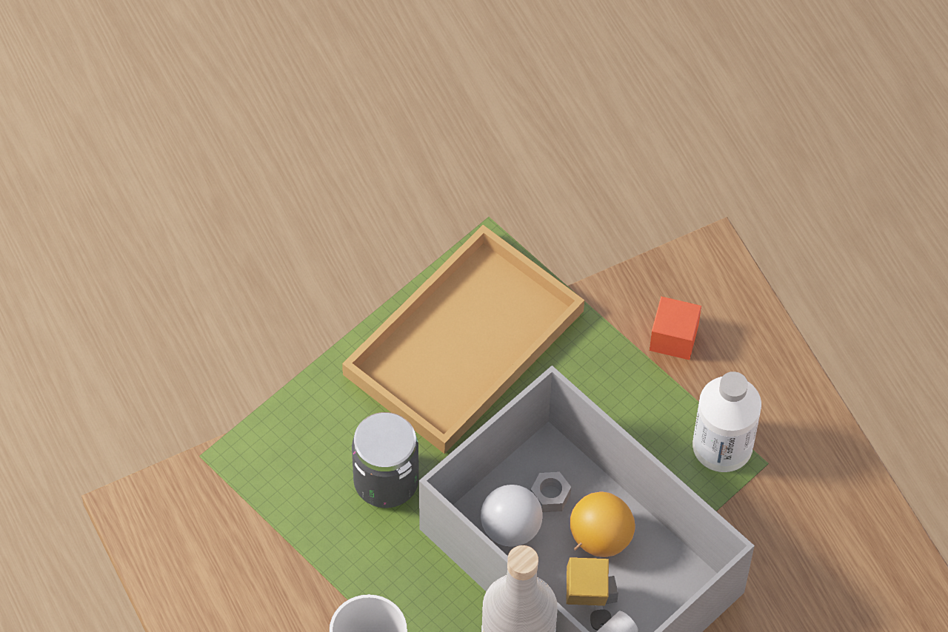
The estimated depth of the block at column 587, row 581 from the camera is 322 cm.
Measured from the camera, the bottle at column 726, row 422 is 327 cm away.
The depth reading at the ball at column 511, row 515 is 325 cm.
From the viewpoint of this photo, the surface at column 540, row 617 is 305 cm away.
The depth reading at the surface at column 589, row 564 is 322 cm.
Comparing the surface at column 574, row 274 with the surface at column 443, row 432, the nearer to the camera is the surface at column 443, row 432.
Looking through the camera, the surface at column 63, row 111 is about 469 cm away.
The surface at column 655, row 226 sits 460 cm from the camera.
